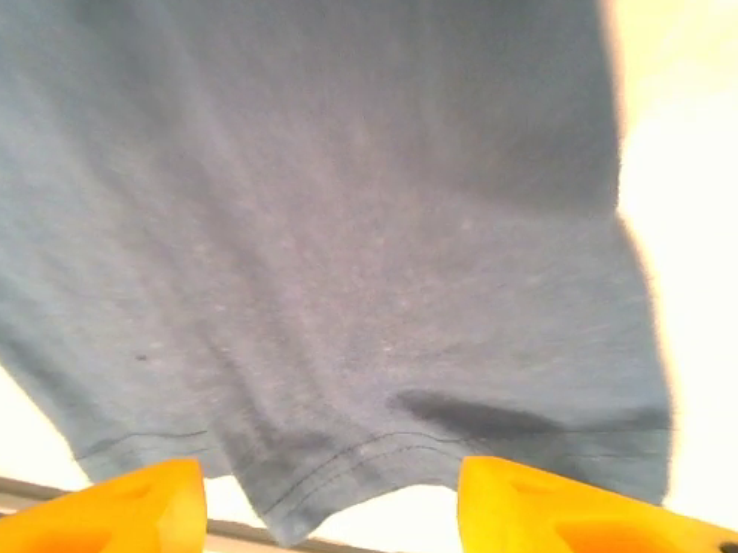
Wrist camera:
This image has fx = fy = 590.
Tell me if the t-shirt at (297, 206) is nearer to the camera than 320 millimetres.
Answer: yep
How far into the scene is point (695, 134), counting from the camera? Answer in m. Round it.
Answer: Somewhere near 0.12 metres.
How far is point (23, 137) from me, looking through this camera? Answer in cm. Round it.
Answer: About 16 centimetres from the camera.
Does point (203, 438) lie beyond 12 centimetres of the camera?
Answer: yep
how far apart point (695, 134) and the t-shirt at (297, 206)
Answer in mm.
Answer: About 88 millimetres apart.
